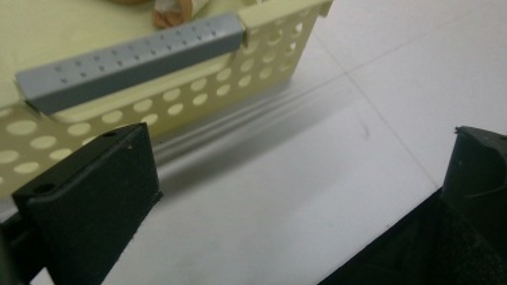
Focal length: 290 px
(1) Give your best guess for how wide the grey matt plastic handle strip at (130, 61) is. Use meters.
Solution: Roughly 0.014 m.
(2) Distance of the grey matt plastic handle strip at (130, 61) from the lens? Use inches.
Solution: Roughly 4.0 in.
